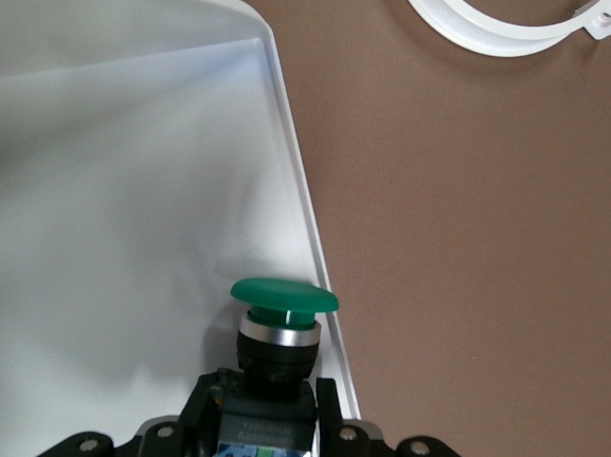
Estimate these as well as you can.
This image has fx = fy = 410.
1. How far does the camera sit from the green-capped button at 288,304? Use centimetres. Number only.
14.2
